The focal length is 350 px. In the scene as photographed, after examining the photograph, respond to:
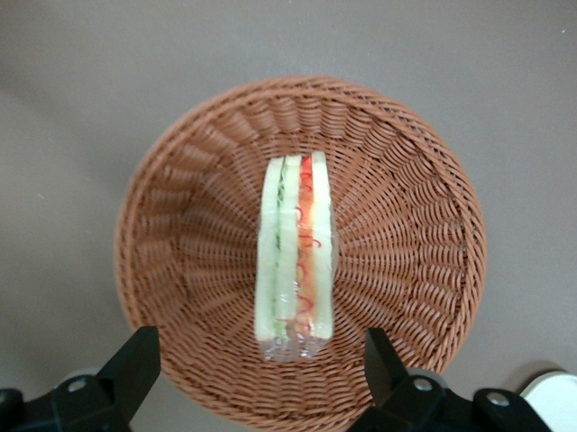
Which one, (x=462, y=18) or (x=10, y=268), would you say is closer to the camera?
(x=462, y=18)

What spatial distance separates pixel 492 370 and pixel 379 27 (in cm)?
34.4

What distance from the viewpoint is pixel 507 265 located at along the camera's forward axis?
13.02 inches

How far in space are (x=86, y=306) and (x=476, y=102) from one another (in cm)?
41.1

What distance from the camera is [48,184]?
320 mm

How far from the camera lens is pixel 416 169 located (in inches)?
10.96

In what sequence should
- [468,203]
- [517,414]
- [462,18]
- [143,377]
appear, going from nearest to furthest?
[517,414], [143,377], [468,203], [462,18]

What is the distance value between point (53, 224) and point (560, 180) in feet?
1.545

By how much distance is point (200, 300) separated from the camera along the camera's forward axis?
1.070 ft

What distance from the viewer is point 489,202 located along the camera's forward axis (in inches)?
12.64

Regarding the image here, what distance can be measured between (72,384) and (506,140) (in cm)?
35.4

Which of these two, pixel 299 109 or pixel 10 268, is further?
pixel 10 268

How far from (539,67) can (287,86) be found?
0.746 feet

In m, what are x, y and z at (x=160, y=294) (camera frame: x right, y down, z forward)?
(-0.114, 0.065, 0.305)

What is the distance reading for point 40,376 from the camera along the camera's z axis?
350 mm

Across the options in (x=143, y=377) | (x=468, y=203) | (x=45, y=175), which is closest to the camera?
(x=143, y=377)

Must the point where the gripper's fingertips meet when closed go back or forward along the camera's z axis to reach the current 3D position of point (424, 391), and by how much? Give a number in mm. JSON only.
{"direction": "back", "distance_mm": 64}

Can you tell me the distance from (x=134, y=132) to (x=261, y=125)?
0.391ft

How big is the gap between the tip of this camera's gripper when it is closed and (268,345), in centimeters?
5.4

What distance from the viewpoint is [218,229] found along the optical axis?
0.313m

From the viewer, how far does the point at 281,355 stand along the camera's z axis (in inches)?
8.69

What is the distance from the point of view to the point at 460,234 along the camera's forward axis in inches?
10.73

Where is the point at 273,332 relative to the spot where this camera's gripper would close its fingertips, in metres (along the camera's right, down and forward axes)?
(0.002, 0.014, 0.044)

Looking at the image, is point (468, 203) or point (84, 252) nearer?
point (468, 203)

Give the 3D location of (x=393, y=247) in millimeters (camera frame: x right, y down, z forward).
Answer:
(91, 24, 312)

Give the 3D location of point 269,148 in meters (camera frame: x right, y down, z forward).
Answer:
(-0.019, -0.063, 0.304)

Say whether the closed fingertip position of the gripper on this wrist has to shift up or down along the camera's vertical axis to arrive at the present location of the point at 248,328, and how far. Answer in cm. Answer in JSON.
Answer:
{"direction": "down", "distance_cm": 4.8}
